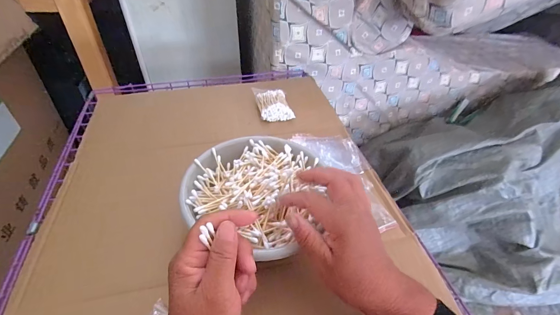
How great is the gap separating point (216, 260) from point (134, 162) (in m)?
0.33

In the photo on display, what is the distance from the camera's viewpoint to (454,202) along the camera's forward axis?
0.75 meters

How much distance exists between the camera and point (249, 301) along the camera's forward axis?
323 mm

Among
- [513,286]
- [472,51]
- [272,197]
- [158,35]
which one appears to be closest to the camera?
[272,197]

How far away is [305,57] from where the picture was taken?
71.4cm

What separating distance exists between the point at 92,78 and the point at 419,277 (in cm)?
111.8

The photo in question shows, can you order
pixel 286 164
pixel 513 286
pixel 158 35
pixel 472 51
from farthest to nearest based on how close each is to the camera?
1. pixel 472 51
2. pixel 158 35
3. pixel 513 286
4. pixel 286 164

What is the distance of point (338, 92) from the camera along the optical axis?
2.640 feet

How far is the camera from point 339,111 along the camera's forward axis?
2.764 feet

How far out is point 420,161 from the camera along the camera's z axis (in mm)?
739

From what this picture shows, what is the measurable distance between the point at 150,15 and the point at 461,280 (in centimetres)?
112.7

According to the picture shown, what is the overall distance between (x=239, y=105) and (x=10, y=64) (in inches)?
29.54

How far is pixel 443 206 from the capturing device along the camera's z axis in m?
0.76

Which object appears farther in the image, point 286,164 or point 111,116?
point 111,116

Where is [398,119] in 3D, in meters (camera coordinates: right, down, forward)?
(0.375, -0.122, 0.927)

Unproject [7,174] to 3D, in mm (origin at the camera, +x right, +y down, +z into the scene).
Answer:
(-721, 44, 769)

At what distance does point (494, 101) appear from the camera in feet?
3.02

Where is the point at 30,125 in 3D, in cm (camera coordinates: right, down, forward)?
(-76.3, -9.8, 88.7)

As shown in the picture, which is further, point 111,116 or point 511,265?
point 511,265

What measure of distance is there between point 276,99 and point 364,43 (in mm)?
313

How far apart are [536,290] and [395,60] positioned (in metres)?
0.67

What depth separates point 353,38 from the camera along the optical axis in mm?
707
